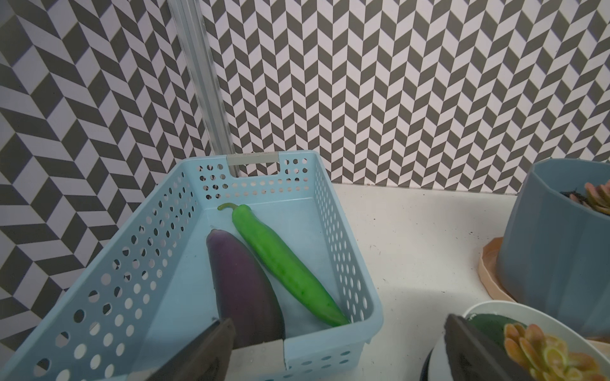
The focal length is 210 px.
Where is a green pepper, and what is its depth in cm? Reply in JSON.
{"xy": [278, 258], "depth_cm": 25.5}
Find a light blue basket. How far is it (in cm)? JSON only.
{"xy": [138, 304], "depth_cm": 20.8}
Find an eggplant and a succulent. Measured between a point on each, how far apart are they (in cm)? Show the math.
Eggplant: pixel (246, 299), depth: about 20.3 cm
Succulent: pixel (538, 351), depth: about 13.5 cm
Offset in the image plane: about 21.1 cm
Depth offset = 20.3 - 13.5 = 6.8 cm
Distance = sqrt(offset in the image plane^2 + depth offset^2) = sqrt(21.1^2 + 6.8^2) = 22.2 cm
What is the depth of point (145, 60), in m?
0.304
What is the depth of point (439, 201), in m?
0.414
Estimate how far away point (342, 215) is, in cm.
22.7
